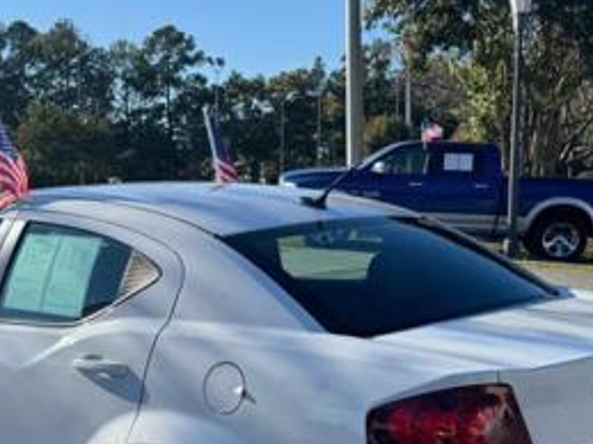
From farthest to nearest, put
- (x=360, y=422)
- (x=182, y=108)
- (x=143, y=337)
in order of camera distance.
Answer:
(x=182, y=108), (x=143, y=337), (x=360, y=422)

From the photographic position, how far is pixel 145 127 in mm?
75104

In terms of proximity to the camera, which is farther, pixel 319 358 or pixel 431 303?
pixel 431 303

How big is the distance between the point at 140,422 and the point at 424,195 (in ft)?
48.2

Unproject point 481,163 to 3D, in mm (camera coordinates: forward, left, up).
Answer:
(17677, -3005, 925)

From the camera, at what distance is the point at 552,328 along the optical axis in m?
3.40

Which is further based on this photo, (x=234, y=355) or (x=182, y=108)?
(x=182, y=108)

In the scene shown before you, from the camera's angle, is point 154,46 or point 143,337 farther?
point 154,46

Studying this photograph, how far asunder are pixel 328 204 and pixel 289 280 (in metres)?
0.89

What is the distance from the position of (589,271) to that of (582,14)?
715 cm

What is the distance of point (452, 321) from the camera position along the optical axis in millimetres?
3431

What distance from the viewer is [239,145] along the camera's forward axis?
259ft

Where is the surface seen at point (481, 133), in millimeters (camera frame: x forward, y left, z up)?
(26539, -4496, 2111)

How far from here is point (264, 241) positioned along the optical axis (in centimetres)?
365

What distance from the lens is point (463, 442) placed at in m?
2.79

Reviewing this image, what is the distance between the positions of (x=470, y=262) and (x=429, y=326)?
2.86 feet

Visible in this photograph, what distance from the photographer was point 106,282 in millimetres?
3674

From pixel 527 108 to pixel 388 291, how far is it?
21.0 m

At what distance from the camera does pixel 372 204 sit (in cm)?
451

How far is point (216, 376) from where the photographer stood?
10.4ft

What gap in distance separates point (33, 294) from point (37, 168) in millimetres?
44577

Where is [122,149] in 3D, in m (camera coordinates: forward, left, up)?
(70.04, 11.64, 4.79)

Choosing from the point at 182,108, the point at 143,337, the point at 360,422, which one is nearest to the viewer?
the point at 360,422
